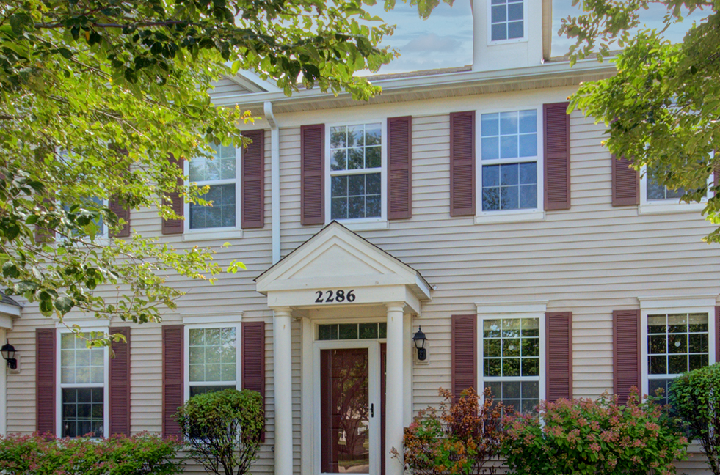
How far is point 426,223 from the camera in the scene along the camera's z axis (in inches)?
446

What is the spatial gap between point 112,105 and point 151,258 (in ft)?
9.21

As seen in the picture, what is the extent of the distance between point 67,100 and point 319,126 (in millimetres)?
5016

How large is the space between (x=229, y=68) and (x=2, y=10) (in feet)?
7.30

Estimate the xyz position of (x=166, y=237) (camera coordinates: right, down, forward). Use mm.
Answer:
(-2927, 7, 12140)

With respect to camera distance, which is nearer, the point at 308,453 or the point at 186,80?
the point at 186,80

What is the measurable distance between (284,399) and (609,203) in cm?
503

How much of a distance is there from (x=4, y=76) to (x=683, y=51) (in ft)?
15.6

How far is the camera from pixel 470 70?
11418 mm

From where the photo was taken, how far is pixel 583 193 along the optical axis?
425 inches

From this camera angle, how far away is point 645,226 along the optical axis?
10.6m

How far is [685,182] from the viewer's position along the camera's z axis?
637 cm

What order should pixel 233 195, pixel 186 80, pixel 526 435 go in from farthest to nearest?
pixel 233 195
pixel 526 435
pixel 186 80

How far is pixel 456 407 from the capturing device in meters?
10.2

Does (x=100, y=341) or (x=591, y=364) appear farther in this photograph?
(x=591, y=364)

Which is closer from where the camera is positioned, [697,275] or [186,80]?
[186,80]

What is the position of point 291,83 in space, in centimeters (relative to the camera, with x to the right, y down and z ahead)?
(-43, -97, 506)

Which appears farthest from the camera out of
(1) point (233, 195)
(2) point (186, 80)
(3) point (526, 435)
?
(1) point (233, 195)

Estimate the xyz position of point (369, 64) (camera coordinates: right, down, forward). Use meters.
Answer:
(0.06, -1.11, 5.17)

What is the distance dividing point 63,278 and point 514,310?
675 cm

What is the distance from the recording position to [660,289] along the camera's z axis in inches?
411

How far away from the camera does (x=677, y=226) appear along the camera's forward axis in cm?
1044

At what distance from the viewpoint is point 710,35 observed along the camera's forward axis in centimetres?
554
